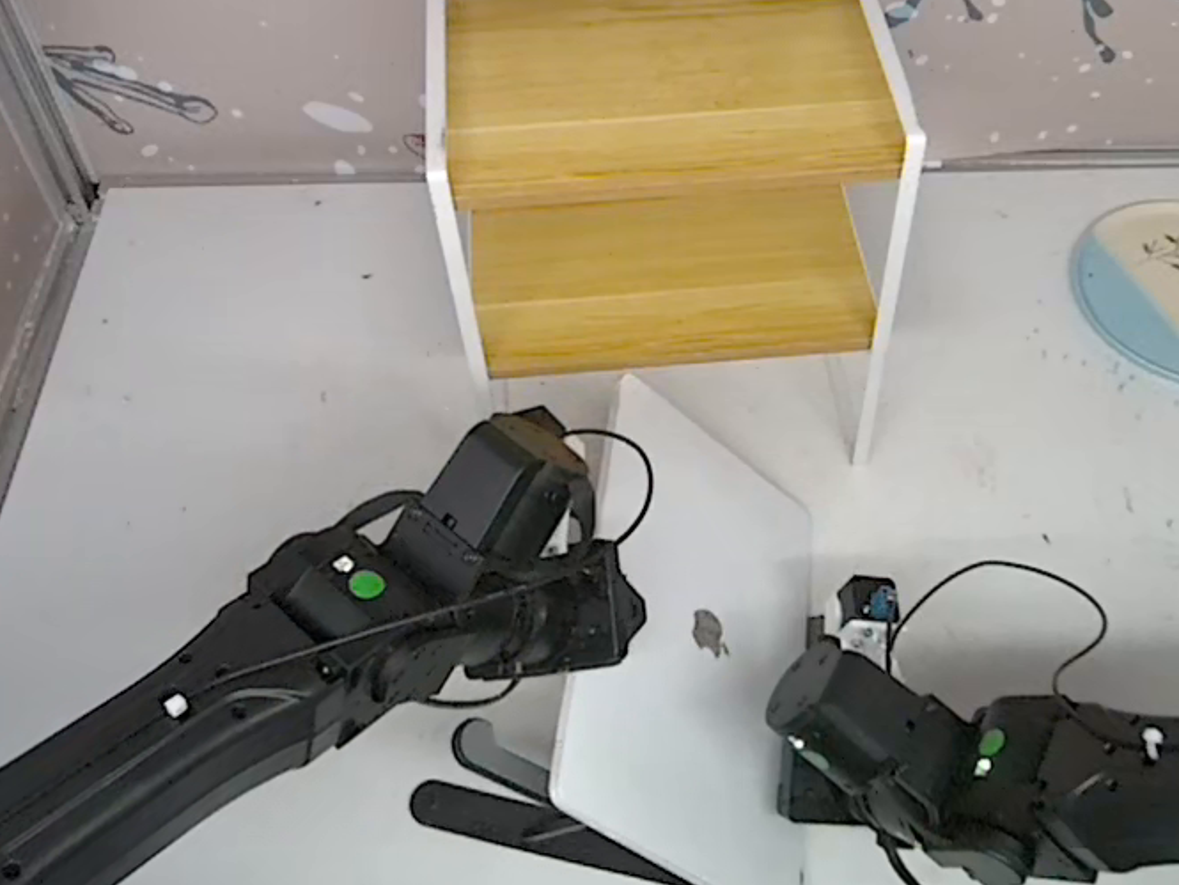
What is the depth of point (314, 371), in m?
1.104
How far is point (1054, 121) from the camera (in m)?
1.269
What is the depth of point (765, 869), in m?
0.810
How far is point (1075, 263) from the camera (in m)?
1.157
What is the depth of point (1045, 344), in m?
1.111
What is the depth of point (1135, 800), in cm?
56.3
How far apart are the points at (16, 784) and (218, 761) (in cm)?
7.1
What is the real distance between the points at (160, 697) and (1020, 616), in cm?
53.8
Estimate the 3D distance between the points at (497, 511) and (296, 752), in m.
0.135
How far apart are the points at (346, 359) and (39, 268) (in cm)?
35.4
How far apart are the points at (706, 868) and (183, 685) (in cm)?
36.7
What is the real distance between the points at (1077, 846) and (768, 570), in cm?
36.1
